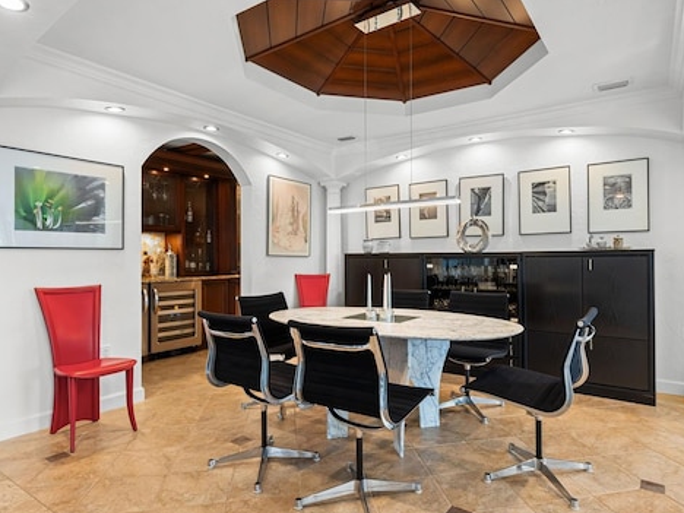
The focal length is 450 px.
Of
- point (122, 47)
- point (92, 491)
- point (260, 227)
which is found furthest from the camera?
point (260, 227)

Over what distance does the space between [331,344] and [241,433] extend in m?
1.67

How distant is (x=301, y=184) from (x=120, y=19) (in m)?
3.20

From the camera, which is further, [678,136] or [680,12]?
[678,136]

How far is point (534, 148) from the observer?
4.77 metres

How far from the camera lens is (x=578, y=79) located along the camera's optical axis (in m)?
3.60

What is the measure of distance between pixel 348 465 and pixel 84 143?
3301 mm

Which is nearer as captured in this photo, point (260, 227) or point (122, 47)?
point (122, 47)

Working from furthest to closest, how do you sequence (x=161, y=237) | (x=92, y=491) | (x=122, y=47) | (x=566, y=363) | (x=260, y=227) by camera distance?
(x=161, y=237)
(x=260, y=227)
(x=122, y=47)
(x=92, y=491)
(x=566, y=363)

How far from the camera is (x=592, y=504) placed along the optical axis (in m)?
2.21

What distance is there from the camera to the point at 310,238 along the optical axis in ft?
19.8

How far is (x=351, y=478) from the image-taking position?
2591 millimetres

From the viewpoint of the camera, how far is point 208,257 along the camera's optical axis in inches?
295

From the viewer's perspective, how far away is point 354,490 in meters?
2.35

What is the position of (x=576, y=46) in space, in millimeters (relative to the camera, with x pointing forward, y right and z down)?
(3032, 1639, -1465)

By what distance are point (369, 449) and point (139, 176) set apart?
124 inches

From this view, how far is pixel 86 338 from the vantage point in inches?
144

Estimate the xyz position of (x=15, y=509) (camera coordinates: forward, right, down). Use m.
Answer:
(2.43, -1.68, 1.31)

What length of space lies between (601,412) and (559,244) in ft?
5.82

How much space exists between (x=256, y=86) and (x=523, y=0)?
231 cm

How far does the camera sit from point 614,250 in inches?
151

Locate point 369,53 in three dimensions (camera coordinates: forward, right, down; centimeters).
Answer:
(369, 23, -166)

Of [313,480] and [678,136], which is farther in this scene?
[678,136]
